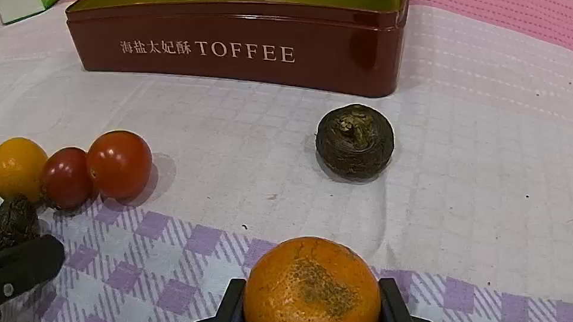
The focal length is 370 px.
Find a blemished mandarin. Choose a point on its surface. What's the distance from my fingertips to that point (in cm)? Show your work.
Where the fingertips would meet: pixel (314, 295), depth: about 12.9 cm
Blemished mandarin: pixel (313, 304), depth: about 9.3 cm
Ahead = object depth - fingertip depth = 9.3 - 12.9 = -3.6 cm
Right of the fingertips: about -0.1 cm
Down from the fingertips: about -0.8 cm
Distance = sqrt(ahead^2 + right^2 + down^2) = sqrt((-3.6)^2 + (-0.1)^2 + (-0.8)^2) = 3.7 cm
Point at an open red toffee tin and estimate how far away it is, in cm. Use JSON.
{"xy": [243, 54], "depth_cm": 19.1}
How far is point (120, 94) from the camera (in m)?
0.20
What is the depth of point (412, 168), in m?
0.16
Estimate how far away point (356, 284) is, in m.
0.10
